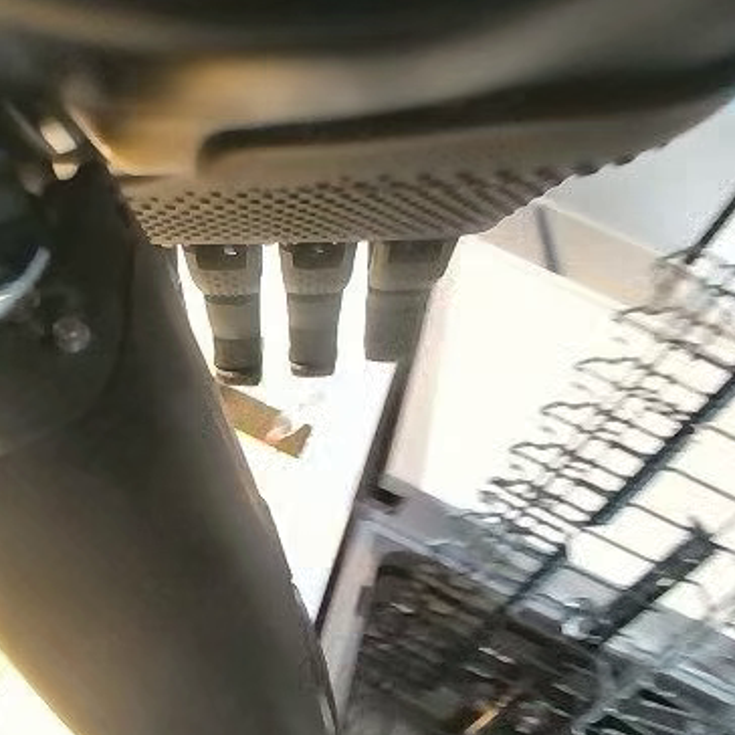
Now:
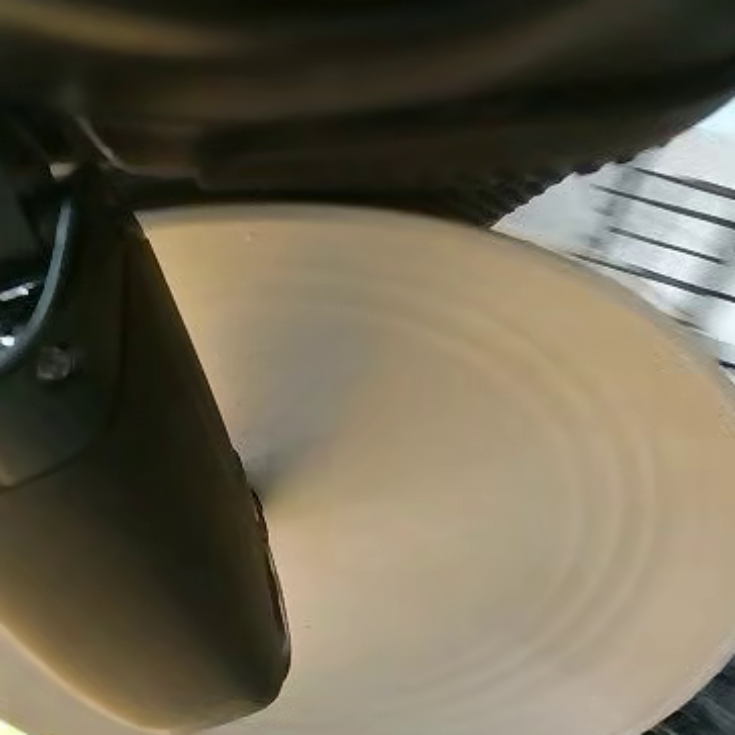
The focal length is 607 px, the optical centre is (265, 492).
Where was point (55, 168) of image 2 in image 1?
on the gripper
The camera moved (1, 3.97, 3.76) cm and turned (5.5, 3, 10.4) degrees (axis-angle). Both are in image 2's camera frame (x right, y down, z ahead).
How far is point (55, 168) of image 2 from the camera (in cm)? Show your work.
Same point in image 1: it moves with the camera, so can't triangulate
Estimated depth ≈ 5.5 cm
